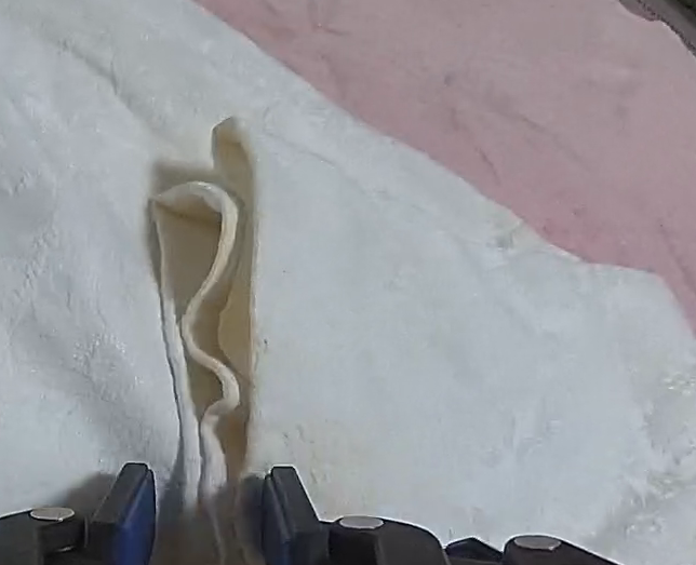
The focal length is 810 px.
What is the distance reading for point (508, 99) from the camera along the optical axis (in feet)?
1.465

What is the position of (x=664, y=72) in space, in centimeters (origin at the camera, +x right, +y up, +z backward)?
(33.4, 21.6, -77.8)

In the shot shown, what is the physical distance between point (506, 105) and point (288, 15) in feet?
0.487

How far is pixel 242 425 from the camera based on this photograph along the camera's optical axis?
0.162 meters

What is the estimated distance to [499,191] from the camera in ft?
1.192

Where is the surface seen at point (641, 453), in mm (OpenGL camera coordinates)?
(104, -58, -265)

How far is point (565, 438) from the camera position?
0.784 feet

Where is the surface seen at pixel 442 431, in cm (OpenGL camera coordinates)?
(2.4, -3.7, -20.1)

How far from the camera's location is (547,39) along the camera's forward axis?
58.2 centimetres

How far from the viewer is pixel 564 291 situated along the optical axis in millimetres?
285

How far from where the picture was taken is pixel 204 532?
0.469 feet

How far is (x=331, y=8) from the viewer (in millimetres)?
378

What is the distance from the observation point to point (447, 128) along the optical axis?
373 mm
